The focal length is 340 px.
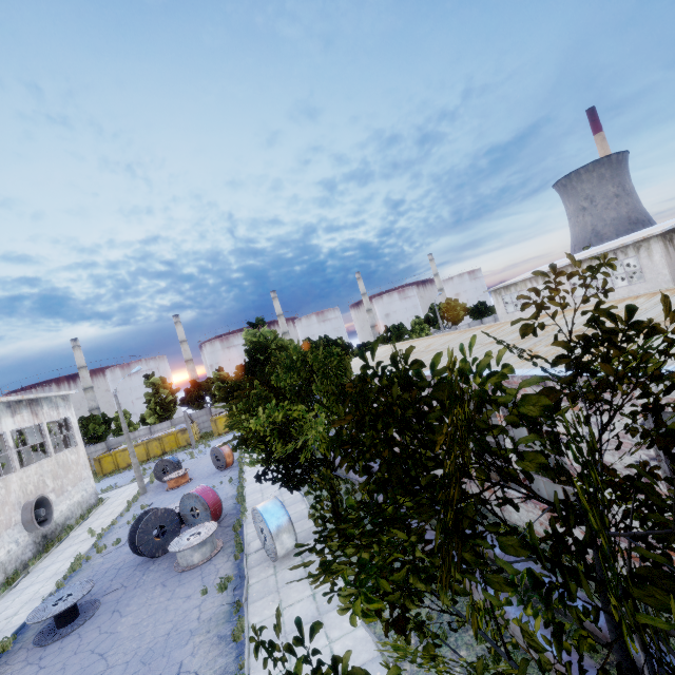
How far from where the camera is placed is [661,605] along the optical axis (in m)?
1.54

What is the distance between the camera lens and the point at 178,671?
29.6 ft

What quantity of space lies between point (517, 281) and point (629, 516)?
35.6m

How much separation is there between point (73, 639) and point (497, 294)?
135 feet

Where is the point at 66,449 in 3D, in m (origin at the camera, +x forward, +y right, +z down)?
(27.39, -21.96, 9.12)

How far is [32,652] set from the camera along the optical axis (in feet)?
38.4

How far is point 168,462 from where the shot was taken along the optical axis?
29312 mm

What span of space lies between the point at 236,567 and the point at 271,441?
7.69 m

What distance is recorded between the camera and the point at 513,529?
6.93 feet

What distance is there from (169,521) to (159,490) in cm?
1307

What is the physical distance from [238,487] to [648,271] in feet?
105

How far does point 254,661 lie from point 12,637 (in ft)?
37.3

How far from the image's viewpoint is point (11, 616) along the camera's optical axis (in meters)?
14.5

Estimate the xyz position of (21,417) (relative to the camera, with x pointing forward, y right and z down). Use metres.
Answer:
(22.97, -21.50, 5.42)

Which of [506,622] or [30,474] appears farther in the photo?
[30,474]

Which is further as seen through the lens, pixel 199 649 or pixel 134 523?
pixel 134 523

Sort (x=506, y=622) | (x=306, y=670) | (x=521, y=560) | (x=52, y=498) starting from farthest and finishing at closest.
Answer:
(x=52, y=498) → (x=306, y=670) → (x=506, y=622) → (x=521, y=560)

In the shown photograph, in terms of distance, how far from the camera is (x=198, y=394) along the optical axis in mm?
55281

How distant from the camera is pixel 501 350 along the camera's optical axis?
2961 mm

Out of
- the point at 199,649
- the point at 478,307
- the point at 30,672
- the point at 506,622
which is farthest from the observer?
the point at 478,307

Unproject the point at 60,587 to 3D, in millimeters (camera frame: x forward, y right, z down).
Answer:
(15766, -12933, 11701)

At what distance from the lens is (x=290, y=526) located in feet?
40.8

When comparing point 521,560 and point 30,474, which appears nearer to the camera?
point 521,560
